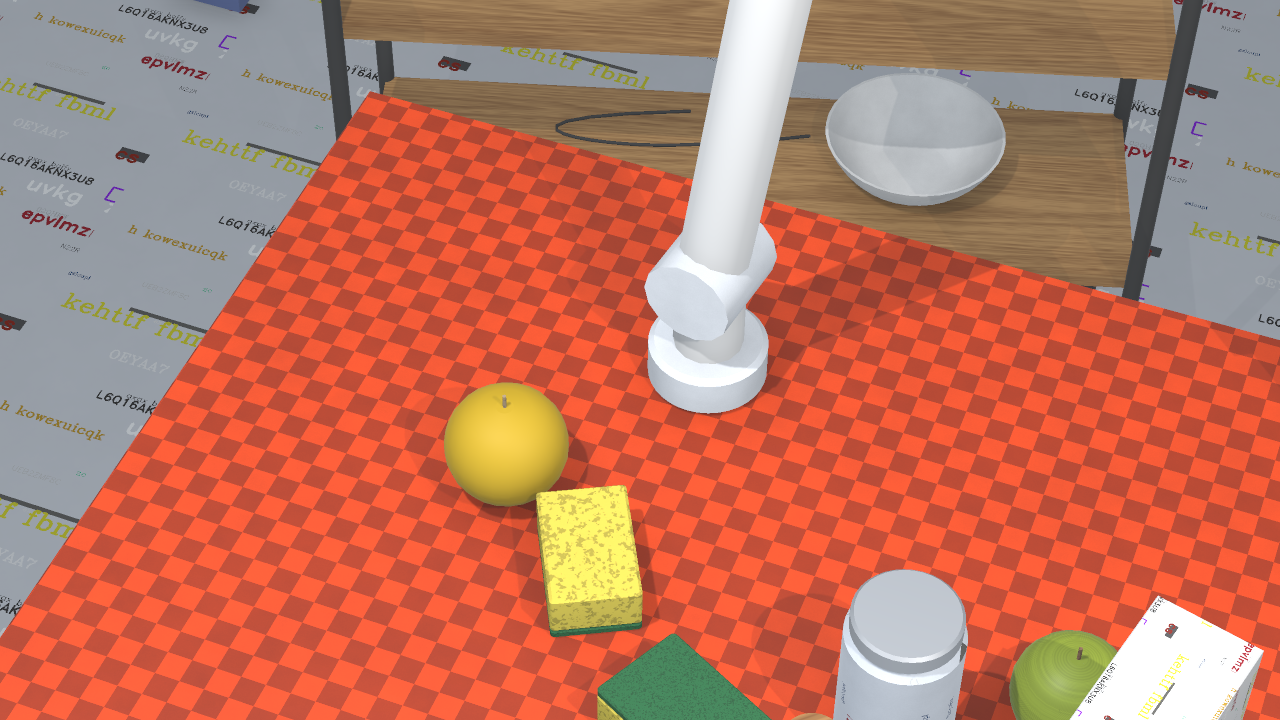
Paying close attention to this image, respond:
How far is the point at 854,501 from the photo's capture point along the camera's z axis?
5.731 feet

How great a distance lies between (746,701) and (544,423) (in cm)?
23.5

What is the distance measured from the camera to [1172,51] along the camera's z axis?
96.95 inches

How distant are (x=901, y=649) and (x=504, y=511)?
34.3 centimetres

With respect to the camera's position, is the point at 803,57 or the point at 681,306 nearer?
the point at 681,306

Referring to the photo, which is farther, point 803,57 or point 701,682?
point 803,57

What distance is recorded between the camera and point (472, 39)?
2481 millimetres

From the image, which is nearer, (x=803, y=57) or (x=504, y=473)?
(x=504, y=473)

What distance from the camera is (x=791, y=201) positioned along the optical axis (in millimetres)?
2726

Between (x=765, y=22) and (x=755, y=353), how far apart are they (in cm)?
31.8

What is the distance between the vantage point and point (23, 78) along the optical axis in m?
3.286

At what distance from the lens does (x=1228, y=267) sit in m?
3.081

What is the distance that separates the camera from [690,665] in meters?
1.609

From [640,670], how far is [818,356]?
322 mm

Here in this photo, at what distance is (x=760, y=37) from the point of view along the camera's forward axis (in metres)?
1.544

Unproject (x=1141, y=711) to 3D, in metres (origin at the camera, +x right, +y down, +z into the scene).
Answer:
(0.259, 0.181, 1.360)

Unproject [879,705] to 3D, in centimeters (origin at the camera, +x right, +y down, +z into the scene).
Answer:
(13.9, 20.1, 153.0)
